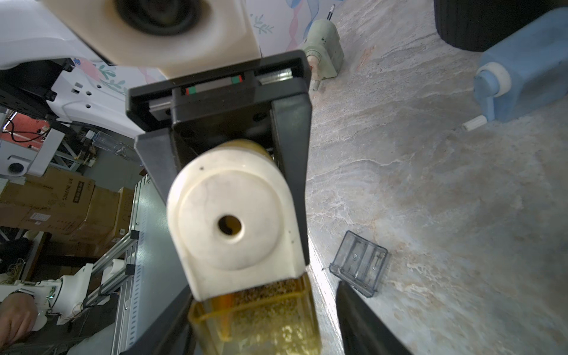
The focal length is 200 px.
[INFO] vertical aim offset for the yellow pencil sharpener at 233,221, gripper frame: up: 1.7 inches
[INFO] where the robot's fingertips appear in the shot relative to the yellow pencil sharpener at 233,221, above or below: below
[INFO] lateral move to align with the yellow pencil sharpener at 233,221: left: 0.6 inches
